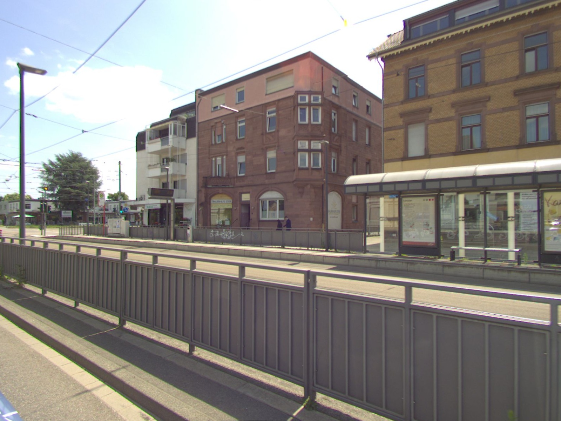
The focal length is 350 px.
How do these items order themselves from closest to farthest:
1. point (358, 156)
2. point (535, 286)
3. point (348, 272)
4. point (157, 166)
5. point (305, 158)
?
point (535, 286), point (348, 272), point (305, 158), point (358, 156), point (157, 166)

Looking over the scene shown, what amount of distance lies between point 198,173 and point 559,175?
31.1m

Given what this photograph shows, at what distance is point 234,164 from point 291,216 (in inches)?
325

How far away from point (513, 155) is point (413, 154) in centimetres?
525

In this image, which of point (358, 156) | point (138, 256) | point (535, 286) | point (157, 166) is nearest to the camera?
point (535, 286)

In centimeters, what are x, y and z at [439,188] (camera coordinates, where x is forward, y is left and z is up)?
(1097, -483, 64)

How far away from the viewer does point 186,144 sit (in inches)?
1473

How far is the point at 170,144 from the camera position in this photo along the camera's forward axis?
36.2 meters

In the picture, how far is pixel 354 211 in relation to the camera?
34.5 meters

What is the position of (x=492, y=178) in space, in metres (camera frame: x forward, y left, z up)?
(10.17, -5.91, 0.86)

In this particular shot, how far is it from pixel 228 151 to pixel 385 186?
23.4 metres

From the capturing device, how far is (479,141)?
835 inches

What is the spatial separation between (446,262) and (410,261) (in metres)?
1.25

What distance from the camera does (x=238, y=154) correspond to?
32470mm

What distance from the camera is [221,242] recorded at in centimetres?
1951

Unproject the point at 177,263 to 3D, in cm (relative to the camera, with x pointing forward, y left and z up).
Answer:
(1404, 420, -209)

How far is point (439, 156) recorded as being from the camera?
21.9m

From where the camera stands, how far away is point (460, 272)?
401 inches

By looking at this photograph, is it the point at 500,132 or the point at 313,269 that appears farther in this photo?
the point at 500,132

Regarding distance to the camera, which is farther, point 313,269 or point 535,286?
point 313,269

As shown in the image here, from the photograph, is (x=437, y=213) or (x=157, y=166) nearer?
(x=437, y=213)

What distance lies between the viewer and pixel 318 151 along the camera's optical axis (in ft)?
91.3

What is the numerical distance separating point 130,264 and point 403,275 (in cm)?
1023
